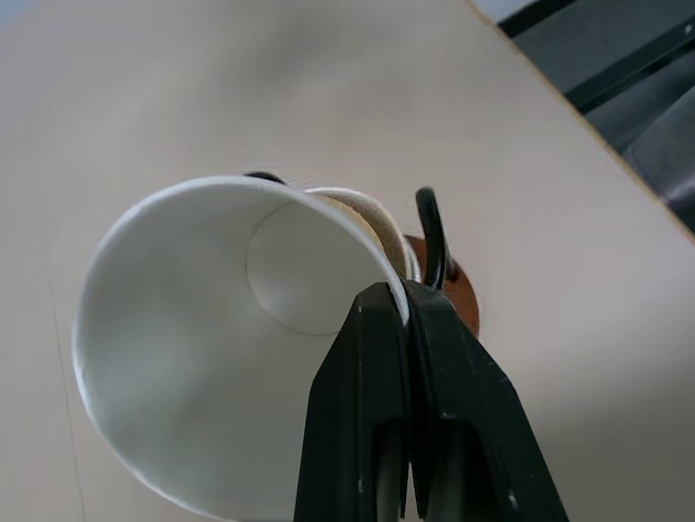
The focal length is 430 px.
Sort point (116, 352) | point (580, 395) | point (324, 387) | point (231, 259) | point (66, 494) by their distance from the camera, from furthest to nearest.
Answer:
point (66, 494) → point (580, 395) → point (231, 259) → point (116, 352) → point (324, 387)

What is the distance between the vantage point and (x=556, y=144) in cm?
25.9

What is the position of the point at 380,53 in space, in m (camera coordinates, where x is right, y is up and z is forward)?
(0.023, 0.152, 0.310)

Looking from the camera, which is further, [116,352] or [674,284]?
[674,284]

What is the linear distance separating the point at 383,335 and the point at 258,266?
0.088 metres

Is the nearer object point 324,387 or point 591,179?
point 324,387

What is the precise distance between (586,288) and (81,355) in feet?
0.763

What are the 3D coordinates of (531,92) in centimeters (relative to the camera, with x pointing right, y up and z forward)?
(11.7, 10.8, 27.3)

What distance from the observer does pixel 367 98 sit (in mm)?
303

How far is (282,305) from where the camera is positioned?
15.3 cm

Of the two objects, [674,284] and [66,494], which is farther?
[66,494]

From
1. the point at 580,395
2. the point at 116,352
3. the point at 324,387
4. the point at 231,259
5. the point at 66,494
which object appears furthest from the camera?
the point at 66,494

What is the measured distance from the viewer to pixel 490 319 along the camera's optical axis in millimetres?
238

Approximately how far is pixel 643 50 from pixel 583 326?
1007 millimetres

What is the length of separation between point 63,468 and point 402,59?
1.216ft

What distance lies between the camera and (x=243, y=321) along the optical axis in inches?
5.69

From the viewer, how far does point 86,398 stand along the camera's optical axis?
0.274 ft

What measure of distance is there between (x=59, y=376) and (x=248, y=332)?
10.11 inches

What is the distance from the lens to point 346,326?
75 millimetres

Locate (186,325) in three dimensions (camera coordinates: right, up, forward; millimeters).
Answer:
(-45, -17, 117)

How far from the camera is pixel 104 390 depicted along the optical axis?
87mm

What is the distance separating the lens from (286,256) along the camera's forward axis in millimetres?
146

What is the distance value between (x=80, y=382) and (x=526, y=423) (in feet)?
0.263
